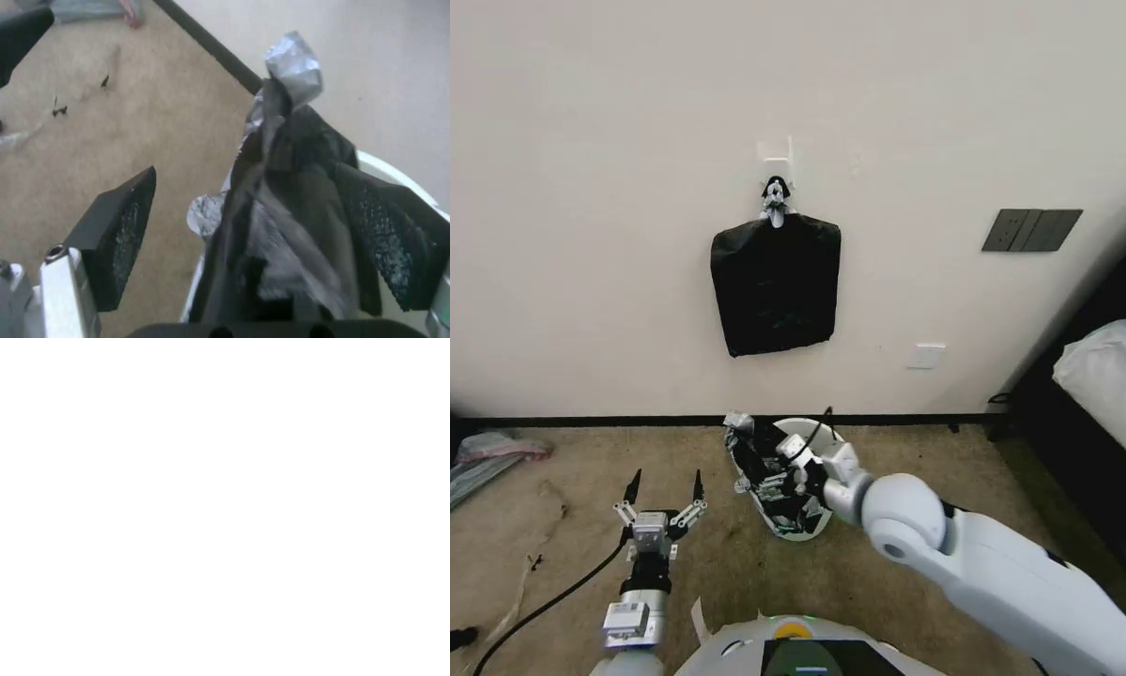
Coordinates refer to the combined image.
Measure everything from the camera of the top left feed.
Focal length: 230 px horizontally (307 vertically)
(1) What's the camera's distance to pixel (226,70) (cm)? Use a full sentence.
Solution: The range from the camera to pixel (226,70) is 74.2 cm.
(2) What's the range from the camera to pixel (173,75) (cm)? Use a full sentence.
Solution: In this image, the depth of pixel (173,75) is roughly 72.7 cm.
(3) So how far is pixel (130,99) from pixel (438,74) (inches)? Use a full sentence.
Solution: The actual distance between pixel (130,99) and pixel (438,74) is close to 27.4 in.
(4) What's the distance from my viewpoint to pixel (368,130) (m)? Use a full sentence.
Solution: The estimated depth of pixel (368,130) from the camera is 0.473 m.
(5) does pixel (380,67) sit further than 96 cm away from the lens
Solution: nope
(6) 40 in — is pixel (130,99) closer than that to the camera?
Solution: yep
